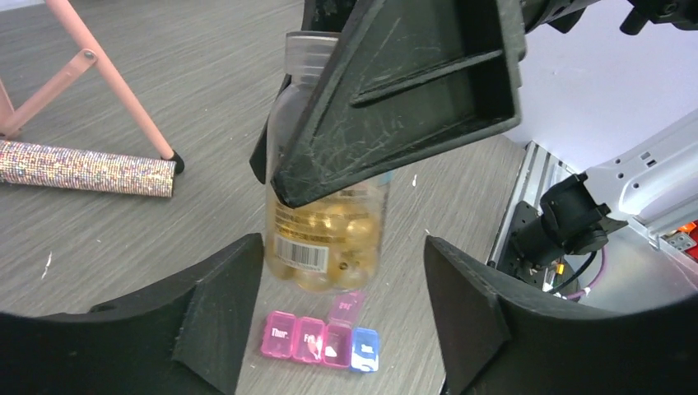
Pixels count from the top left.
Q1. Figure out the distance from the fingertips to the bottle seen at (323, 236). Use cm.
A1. Roughly 2.3 cm.

